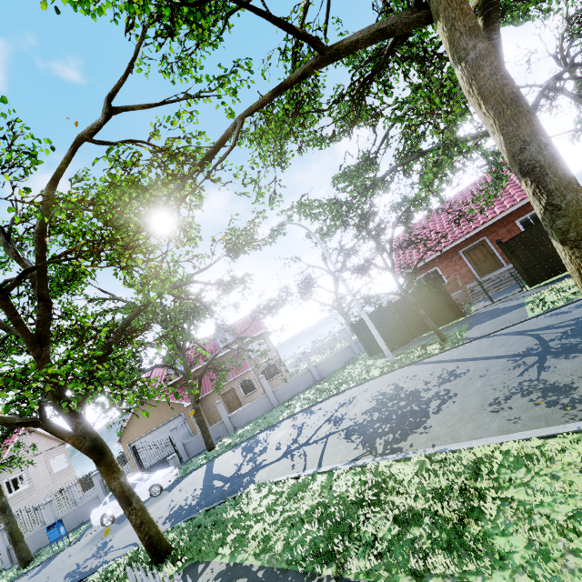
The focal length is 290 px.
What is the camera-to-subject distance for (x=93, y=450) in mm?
8016

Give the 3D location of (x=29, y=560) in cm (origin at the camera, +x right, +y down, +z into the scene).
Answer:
(-1515, 1562, 1686)

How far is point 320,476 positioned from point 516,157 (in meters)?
7.83

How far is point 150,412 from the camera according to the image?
25359 mm

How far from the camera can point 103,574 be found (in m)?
9.05

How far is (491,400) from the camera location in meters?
6.59

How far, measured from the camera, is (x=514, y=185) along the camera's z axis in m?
18.1

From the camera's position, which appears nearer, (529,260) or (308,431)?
(308,431)

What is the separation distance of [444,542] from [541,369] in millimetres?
4938

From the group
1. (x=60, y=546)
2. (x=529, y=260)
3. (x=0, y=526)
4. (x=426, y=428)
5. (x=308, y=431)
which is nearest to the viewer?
(x=426, y=428)

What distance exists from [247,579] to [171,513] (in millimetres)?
8442

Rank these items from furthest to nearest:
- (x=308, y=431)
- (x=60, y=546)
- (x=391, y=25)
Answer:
(x=60, y=546) > (x=308, y=431) > (x=391, y=25)

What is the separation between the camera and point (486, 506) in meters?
3.94

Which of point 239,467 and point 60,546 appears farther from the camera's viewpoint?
point 60,546

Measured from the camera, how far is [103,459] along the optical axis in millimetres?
8117

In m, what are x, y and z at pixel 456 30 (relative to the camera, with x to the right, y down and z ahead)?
(2.10, -3.31, 3.70)

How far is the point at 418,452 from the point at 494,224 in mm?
17244

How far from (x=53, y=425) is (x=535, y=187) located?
36.1 ft

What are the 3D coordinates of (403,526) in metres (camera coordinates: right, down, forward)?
(1.71, 3.60, 4.43)

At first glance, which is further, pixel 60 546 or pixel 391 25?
pixel 60 546

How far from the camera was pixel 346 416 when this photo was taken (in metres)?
11.0

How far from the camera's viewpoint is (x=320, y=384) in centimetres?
2050

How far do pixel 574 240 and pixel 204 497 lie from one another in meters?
13.3
